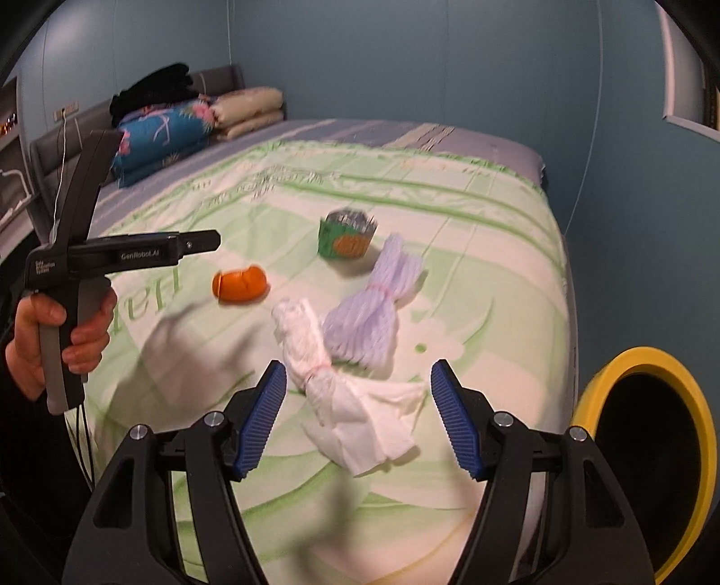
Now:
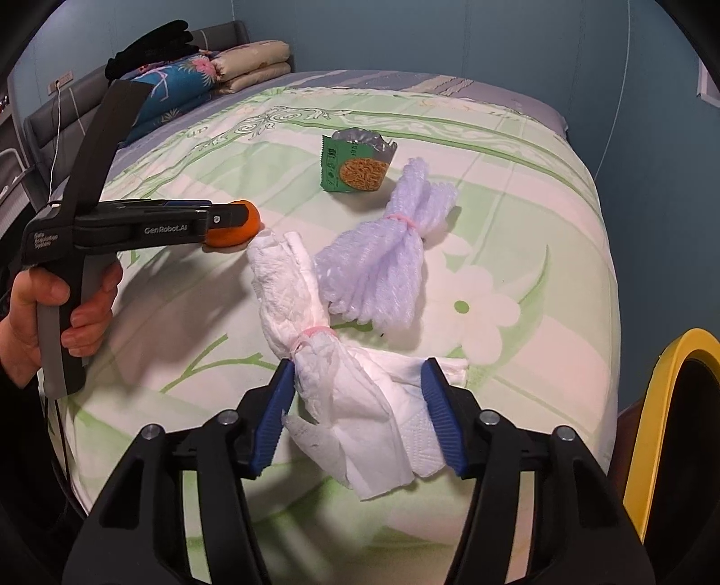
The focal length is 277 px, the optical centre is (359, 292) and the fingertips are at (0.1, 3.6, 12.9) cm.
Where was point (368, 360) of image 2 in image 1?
[354, 384]
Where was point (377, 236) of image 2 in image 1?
[365, 304]
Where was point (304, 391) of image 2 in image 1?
[314, 405]
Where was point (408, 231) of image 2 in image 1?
[386, 298]
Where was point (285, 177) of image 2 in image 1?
[287, 242]
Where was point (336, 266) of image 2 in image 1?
[337, 326]
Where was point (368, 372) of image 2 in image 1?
[354, 392]
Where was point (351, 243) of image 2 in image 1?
[348, 311]
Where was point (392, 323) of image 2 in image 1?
[373, 363]
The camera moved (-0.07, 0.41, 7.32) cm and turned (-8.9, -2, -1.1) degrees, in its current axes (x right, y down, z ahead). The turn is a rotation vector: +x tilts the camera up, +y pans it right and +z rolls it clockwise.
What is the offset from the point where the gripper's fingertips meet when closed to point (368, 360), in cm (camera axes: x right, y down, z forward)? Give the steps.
Same point in image 1: (354, 384)
Lens distortion: too large to triangulate
Depth ≈ 12.2 cm
Right of the camera = (x − centre x) × depth / focal length = (368 − 359) × 12.2 / 277 = 0.4 cm
Down from the camera = (y − centre y) × depth / focal length = (360 − 292) × 12.2 / 277 = 3.0 cm
Offset = (right, down, depth) − fingertips = (0.4, 3.0, 12.2) − (0.1, 3.6, 12.9) = (0.3, -0.6, -0.7) cm
If I closed now, would that point be between the fingertips? yes
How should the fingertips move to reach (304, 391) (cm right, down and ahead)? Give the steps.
Same point in image 1: (314, 405)
Lens distortion: too large to triangulate
Depth ≈ 11.0 cm
Right of the camera ≈ -2.3 cm
Down from the camera ≈ 4.2 cm
Offset = (right, down, depth) − fingertips = (-2.3, 4.2, 11.0) − (0.1, 3.6, 12.9) = (-2.4, 0.6, -1.9) cm
If I closed now, would that point be between the fingertips? maybe
